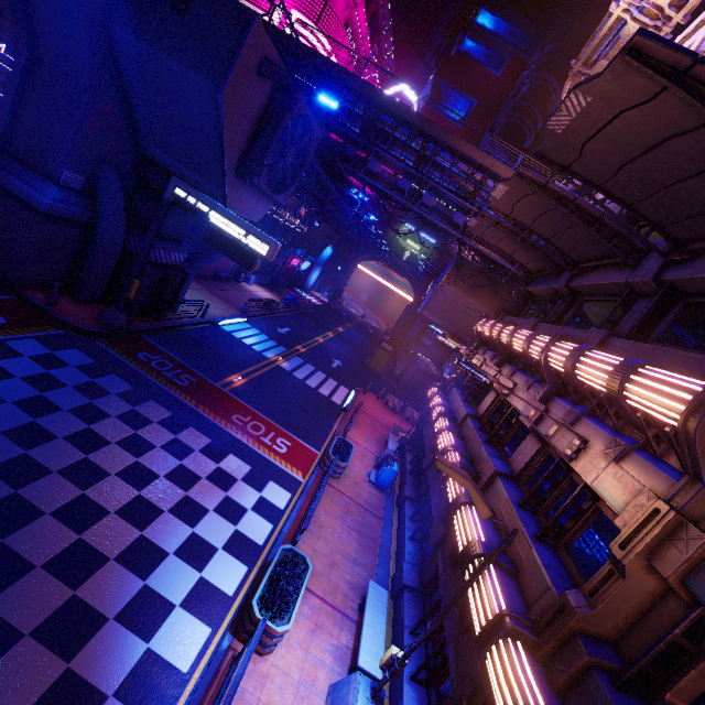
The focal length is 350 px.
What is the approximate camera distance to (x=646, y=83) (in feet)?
17.0

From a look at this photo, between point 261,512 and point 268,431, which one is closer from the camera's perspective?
point 261,512

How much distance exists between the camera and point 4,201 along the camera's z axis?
46.3ft

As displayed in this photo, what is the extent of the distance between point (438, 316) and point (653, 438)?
28713 millimetres

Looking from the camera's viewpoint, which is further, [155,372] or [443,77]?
[443,77]

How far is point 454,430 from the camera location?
45.8 ft

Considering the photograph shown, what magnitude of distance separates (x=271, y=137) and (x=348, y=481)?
15.2 metres

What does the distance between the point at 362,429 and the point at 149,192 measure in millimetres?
17108

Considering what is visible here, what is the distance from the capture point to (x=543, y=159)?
27.7 feet

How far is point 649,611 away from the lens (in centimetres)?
497

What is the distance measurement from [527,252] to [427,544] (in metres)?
13.0

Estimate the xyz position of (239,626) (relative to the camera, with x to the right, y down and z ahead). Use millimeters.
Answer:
(-2520, 6109, 7867)

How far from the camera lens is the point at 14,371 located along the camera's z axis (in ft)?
36.3

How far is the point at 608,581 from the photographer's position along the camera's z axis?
5203 mm

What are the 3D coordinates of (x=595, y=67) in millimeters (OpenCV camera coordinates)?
(13157, -15424, 19094)

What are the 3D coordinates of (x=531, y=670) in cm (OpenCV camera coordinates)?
(258, 459, 509)

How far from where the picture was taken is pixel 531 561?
273 inches

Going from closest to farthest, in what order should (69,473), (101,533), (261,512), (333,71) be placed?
(101,533), (69,473), (261,512), (333,71)

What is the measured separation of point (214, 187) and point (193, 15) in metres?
5.65

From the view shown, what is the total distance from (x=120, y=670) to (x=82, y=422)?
6.97 meters

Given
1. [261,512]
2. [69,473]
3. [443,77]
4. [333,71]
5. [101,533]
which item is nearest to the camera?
[101,533]

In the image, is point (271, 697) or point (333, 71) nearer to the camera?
point (271, 697)

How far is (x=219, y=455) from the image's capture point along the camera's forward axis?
12.9 m
